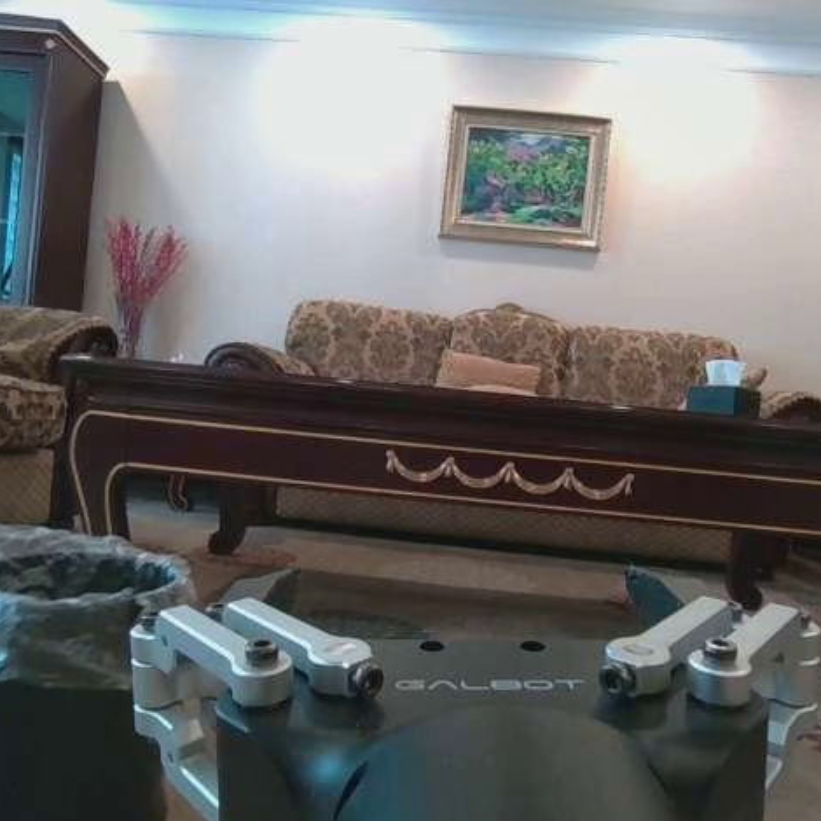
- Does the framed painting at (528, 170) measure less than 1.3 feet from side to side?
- no
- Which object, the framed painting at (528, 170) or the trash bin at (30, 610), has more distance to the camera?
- Between the framed painting at (528, 170) and the trash bin at (30, 610), the more distant from the lens is the framed painting.
